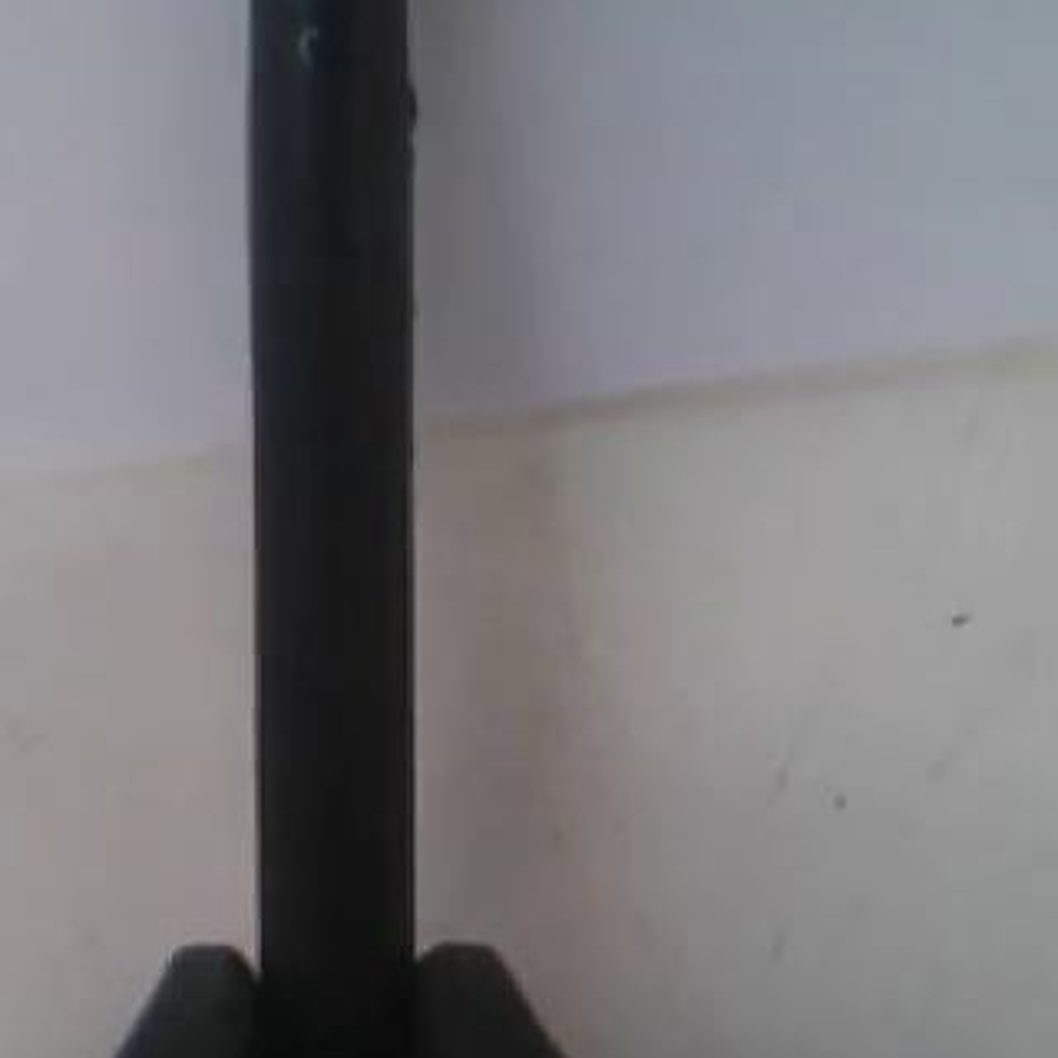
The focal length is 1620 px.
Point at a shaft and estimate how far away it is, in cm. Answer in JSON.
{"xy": [338, 510], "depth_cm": 10.3}
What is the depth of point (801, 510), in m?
0.137
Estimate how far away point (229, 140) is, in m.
0.153
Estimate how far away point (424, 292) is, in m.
0.147
